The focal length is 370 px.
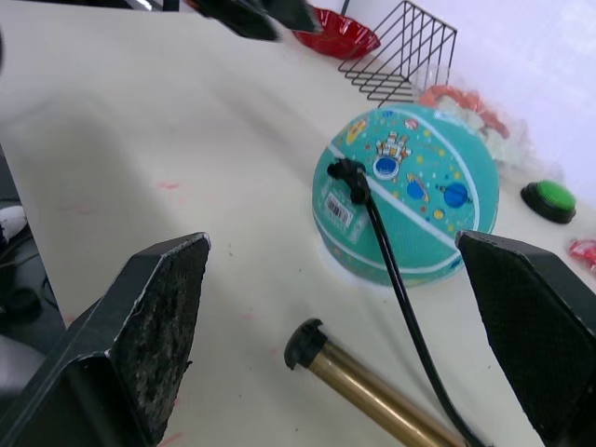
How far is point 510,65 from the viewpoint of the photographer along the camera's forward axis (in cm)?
78.4

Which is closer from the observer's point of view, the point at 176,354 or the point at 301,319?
the point at 176,354

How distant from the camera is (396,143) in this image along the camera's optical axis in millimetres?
314

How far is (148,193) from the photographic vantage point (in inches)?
14.83

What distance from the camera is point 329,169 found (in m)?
0.323

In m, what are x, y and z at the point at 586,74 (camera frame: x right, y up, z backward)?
(0.561, 0.287, -0.696)

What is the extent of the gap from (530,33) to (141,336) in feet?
3.111

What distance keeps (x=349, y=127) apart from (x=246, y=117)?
0.771 feet

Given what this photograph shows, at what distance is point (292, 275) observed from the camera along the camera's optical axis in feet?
1.157

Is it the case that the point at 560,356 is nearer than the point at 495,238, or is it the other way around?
the point at 560,356

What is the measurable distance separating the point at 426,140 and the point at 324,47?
1.911 ft

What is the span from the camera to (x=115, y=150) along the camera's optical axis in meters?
0.409

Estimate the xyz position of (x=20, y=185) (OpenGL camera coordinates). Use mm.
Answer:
(-260, 35, -341)

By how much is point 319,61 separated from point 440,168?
0.558m

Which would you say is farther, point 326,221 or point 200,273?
point 326,221

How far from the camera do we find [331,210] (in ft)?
1.114

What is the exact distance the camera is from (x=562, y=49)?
0.714m
